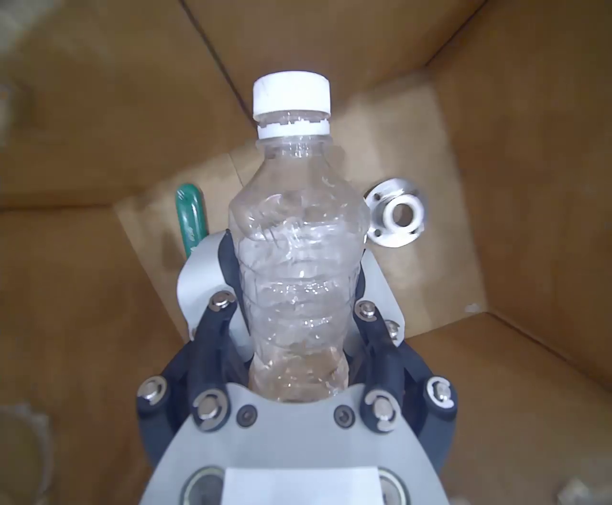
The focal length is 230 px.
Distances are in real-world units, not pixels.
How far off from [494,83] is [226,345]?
20.6cm

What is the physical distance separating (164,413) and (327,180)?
9.9 cm

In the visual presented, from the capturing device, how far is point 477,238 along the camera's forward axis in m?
0.192

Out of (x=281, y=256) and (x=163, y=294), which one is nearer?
(x=281, y=256)

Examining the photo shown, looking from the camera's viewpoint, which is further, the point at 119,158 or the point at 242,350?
the point at 119,158

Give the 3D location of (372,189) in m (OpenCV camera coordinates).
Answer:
(0.063, -0.055, 0.193)

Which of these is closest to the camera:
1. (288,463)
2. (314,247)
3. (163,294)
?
(288,463)

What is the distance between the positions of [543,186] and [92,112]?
0.229 metres

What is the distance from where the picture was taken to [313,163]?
97 mm

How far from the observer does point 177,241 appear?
0.672ft

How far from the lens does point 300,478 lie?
4.7 centimetres

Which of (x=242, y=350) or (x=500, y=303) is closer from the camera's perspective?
(x=242, y=350)

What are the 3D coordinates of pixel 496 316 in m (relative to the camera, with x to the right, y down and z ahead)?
(0.179, 0.056, 0.197)

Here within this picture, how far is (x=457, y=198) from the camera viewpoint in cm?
19.2

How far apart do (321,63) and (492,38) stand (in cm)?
10.0

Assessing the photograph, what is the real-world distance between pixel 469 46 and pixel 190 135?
18.4cm

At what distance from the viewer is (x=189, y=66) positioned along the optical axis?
8.4 cm

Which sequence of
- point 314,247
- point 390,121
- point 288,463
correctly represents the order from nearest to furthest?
point 288,463 → point 314,247 → point 390,121

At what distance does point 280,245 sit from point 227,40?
0.259 feet

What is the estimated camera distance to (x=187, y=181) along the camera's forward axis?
0.633 feet

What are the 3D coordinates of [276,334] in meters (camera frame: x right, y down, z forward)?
(-0.009, 0.034, 0.098)

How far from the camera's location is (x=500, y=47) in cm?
11.3

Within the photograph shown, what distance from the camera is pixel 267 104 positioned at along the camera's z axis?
0.291ft
